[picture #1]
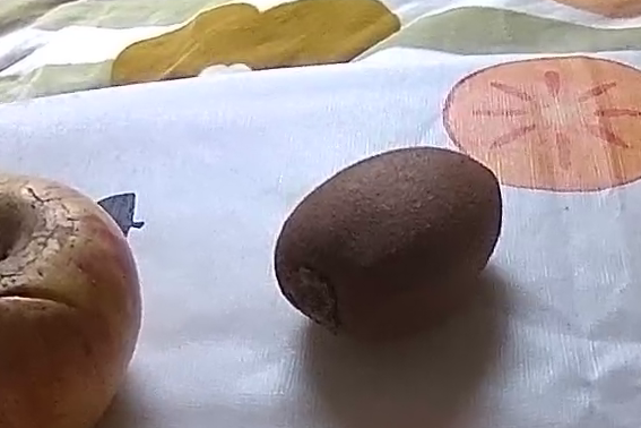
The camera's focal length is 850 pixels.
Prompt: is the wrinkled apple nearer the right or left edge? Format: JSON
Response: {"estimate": "left"}

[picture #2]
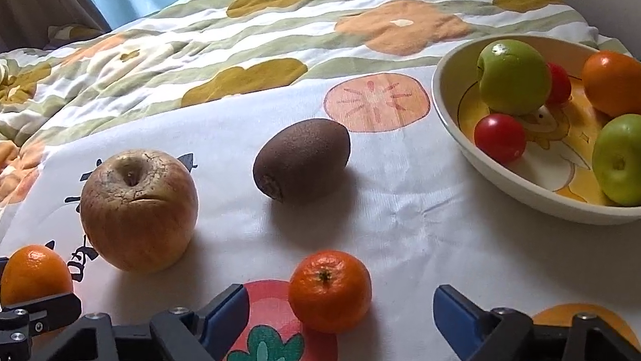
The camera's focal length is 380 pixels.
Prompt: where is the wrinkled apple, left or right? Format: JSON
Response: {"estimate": "left"}

